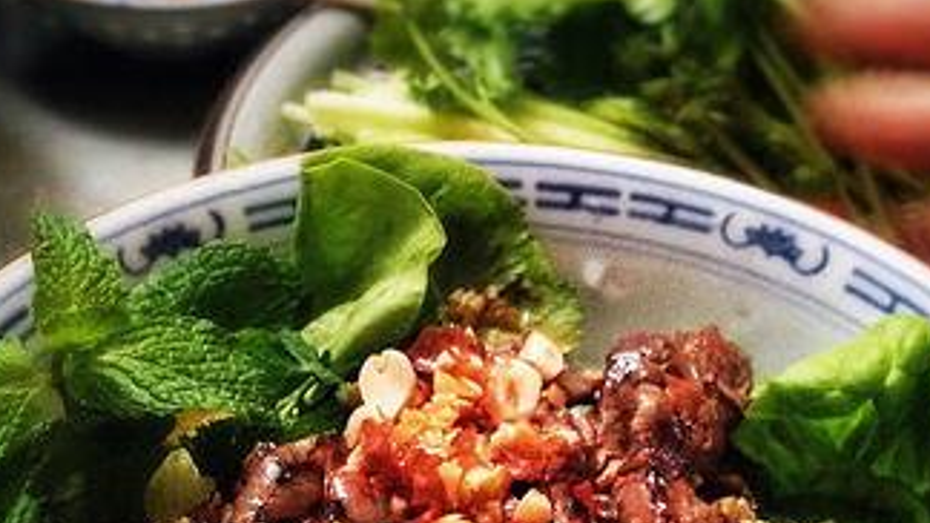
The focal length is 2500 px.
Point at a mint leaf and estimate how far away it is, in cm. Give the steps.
Pixel: (182, 372)
Opposite edges: (64, 375), (302, 369)
Size in the image = √((302 - 64)² + (375 - 369)²) = 238 px
Real size ≈ 3.5 cm
Distance from the camera = focal length × real size / size in the image = 2500 × 3.5 / 238 = 36.8 cm
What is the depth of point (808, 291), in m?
0.404
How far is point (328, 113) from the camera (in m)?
0.490
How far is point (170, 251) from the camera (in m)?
0.391
